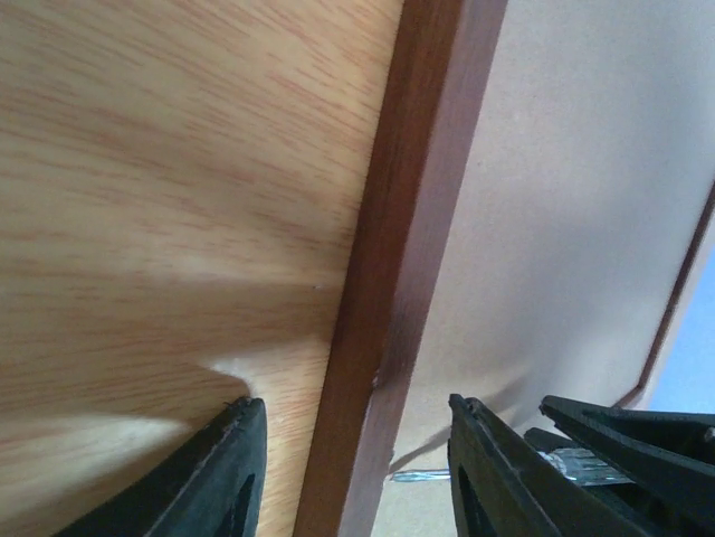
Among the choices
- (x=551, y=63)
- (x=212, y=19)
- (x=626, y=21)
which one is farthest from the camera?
(x=626, y=21)

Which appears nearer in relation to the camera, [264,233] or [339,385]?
[264,233]

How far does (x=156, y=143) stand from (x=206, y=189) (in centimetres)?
1.1

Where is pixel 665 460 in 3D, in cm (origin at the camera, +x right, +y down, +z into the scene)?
(11.1, 6.9, 15.4)

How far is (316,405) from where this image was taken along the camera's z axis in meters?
0.11

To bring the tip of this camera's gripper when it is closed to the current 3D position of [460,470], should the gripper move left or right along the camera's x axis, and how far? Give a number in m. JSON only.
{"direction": "right", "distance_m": 0.021}

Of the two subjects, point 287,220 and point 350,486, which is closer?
point 287,220

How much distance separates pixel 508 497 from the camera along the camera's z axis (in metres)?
0.06

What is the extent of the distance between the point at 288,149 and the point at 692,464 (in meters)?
0.17

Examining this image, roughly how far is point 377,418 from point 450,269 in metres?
0.05

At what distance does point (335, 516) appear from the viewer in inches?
4.36

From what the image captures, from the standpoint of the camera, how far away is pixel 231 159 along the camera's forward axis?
7.5 cm

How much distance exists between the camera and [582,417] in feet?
0.60

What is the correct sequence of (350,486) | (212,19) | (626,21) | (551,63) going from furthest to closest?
(626,21), (551,63), (350,486), (212,19)

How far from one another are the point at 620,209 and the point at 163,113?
0.735 feet

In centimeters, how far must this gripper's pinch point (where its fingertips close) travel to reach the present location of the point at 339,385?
1.4

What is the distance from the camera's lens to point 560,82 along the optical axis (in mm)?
136

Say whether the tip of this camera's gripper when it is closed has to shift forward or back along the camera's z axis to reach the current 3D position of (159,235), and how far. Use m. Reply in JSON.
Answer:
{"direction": "back", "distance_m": 0.025}

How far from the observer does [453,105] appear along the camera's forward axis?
8.9 centimetres

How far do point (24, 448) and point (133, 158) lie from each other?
0.154 ft

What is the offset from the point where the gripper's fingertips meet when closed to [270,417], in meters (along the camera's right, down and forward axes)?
(-0.020, 0.002, 0.006)

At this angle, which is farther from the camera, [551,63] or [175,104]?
[551,63]

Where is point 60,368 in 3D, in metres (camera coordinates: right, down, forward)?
(-0.045, 0.016, 0.066)

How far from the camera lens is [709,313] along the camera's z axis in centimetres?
62.1

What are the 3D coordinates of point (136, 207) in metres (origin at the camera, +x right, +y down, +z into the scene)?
(-0.033, -0.009, 0.067)

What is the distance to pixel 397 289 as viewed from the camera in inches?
3.69

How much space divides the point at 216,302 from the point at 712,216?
0.48 meters
